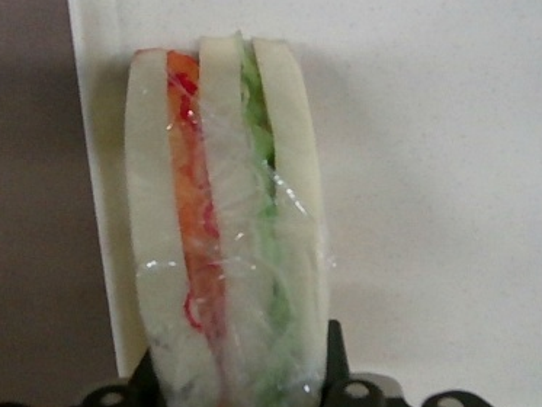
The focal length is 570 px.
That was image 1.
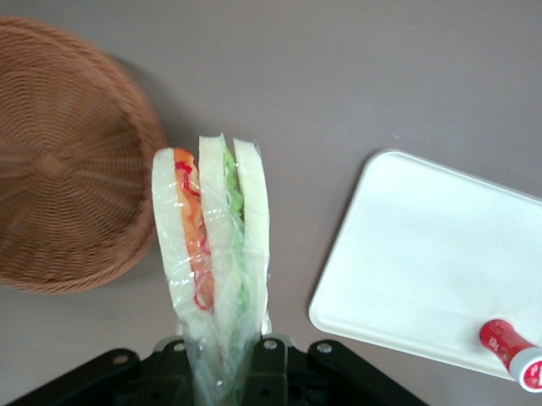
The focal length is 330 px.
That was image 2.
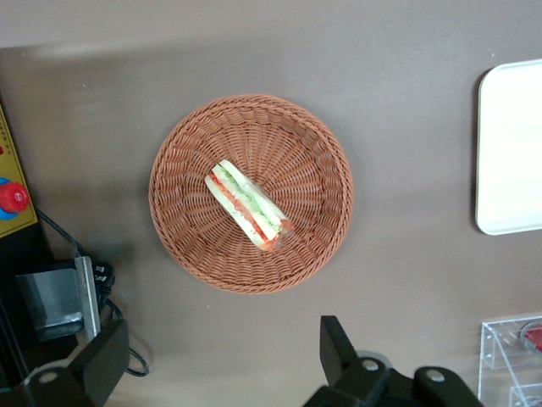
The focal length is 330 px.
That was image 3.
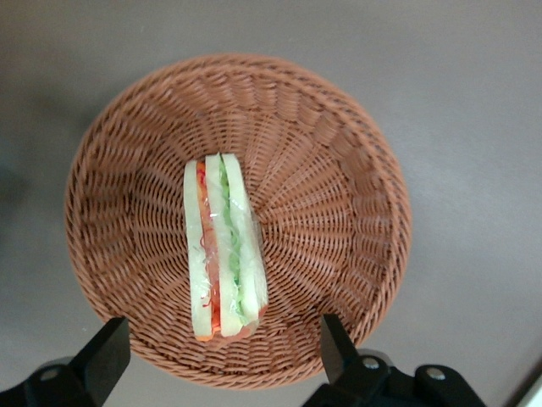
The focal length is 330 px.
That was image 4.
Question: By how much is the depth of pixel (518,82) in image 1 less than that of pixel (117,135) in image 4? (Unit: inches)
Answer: 3.9in

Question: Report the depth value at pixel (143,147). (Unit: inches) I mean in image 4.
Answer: 11.8in

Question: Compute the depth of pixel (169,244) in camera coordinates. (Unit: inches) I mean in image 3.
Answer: 19.2in

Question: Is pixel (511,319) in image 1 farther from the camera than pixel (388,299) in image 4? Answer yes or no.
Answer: no

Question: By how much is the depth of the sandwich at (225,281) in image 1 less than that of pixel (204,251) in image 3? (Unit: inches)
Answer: 15.6in

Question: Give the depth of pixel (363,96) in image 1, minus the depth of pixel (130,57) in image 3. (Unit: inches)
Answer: -11.6in

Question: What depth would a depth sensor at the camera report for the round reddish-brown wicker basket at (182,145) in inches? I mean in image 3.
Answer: 18.4in

